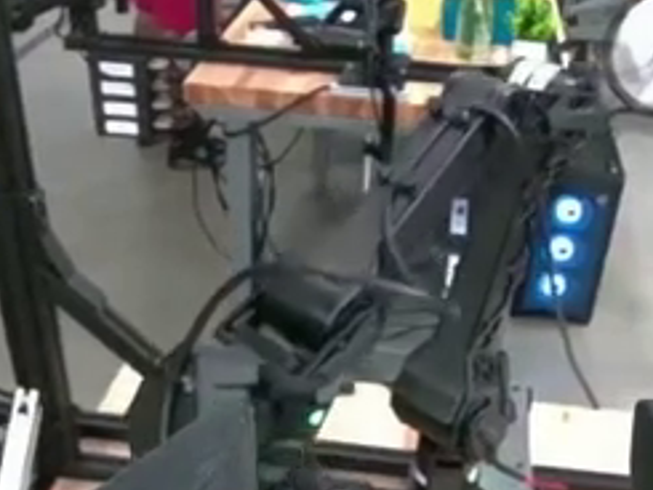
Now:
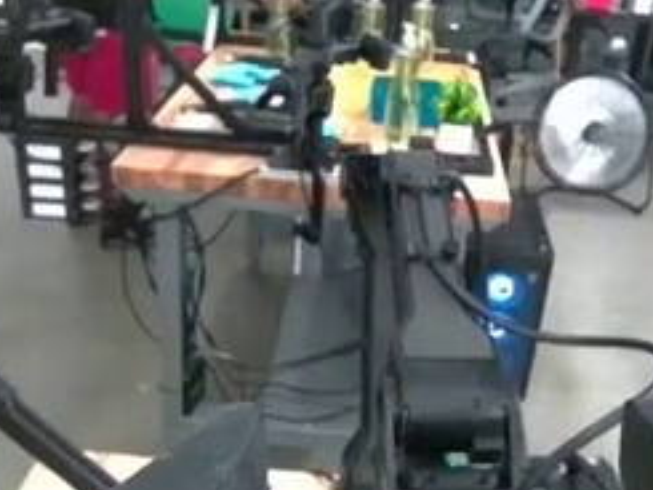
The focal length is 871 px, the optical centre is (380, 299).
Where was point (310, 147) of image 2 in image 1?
[381, 64]
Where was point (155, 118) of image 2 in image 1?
[225, 34]
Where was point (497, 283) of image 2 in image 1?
[564, 205]
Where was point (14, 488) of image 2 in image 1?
[103, 391]
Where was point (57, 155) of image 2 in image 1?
[129, 72]
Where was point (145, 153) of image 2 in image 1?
[216, 69]
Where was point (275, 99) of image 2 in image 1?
[346, 14]
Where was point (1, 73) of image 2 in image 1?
out of view
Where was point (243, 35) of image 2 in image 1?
out of view
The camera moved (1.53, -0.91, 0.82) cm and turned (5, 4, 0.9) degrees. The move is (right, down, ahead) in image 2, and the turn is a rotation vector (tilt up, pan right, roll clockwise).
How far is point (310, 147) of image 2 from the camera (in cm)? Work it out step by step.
Same point in image 1: (381, 64)
Lens distortion: small
With the camera's turn undone = (381, 64) rotated by (-5, -4, -0.9) degrees = (318, 144)
Parallax in x = 318 - 310 = 8 px, too small to triangulate
Estimated depth: about 168.1 cm
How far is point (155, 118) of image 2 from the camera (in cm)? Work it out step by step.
Same point in image 1: (225, 34)
Lens distortion: small
With the camera's turn undone = (225, 34) rotated by (-5, -4, -0.9) degrees = (162, 115)
Parallax in x = 162 - 155 = 7 px, too small to triangulate
Estimated depth: about 186.8 cm
